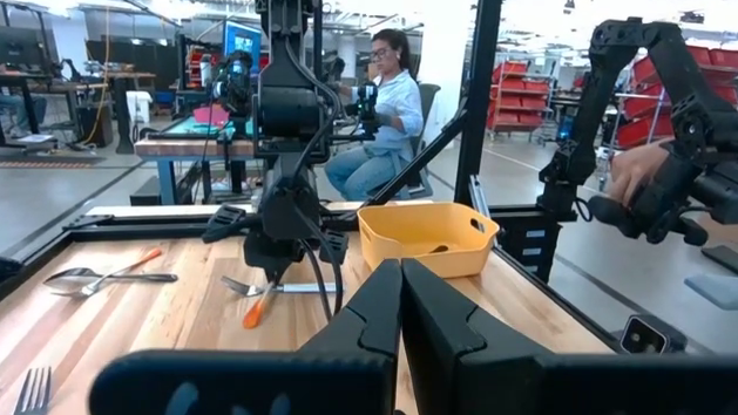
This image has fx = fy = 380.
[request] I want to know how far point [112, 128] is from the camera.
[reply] Around 190.4 in.
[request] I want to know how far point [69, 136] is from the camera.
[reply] Around 191.1 in.
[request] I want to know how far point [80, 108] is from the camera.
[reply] Around 183.0 in.
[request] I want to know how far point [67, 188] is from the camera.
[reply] Around 141.3 in.
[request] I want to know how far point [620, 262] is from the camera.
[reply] Around 105.3 in.
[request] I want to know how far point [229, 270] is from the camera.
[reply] Around 23.0 in.
